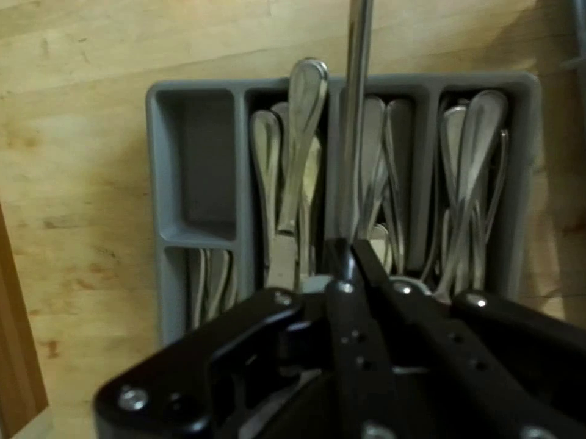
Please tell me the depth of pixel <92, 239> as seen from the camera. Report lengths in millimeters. 395
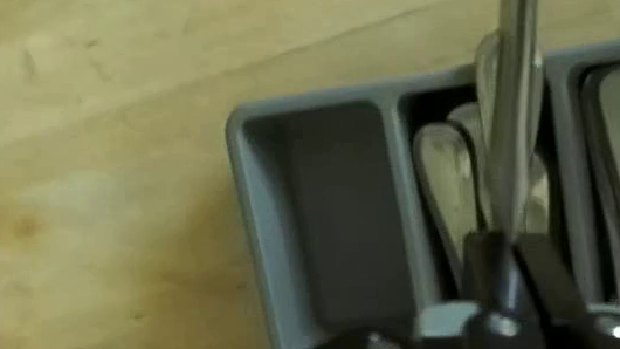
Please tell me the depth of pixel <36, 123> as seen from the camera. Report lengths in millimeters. 431
